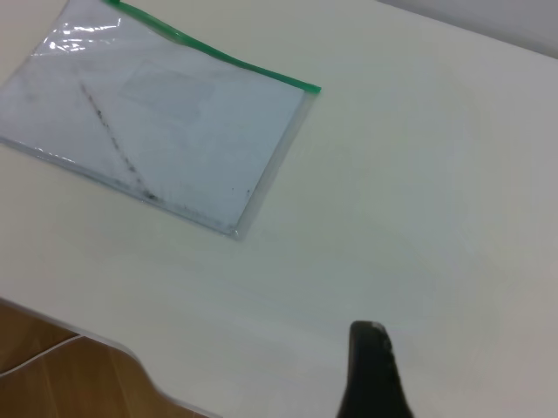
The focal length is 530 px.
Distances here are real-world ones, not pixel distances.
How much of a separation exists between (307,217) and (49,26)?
0.406 metres

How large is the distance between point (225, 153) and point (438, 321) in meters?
0.280

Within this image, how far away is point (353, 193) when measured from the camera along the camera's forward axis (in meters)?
0.572

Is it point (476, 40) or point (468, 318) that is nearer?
point (468, 318)

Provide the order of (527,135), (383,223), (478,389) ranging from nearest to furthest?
(478,389) < (383,223) < (527,135)

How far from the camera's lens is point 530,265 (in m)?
0.547

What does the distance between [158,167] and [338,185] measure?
194 millimetres

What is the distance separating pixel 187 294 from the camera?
19.38 inches

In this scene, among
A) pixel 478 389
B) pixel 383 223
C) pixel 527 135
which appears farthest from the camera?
pixel 527 135

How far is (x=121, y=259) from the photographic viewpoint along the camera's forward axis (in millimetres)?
505

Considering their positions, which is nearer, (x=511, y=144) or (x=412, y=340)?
(x=412, y=340)

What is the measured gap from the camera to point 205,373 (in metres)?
0.456

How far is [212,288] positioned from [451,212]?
0.269 metres

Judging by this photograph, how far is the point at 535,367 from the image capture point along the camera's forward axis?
49.0 centimetres

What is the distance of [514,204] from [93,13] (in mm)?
557

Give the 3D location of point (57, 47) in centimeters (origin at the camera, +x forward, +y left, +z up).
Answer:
(64.1, 26.0, 19.9)

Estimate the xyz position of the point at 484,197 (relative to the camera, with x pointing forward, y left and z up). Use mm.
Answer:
(587, -231, 18)

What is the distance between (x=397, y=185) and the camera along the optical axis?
1.915 ft

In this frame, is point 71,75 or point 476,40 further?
point 476,40

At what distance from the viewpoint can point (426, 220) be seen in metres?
0.563

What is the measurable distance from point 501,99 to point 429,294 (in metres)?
0.300

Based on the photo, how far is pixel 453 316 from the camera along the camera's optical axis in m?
0.508

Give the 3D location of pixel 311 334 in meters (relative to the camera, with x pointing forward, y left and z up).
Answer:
(0.484, -0.034, -0.111)
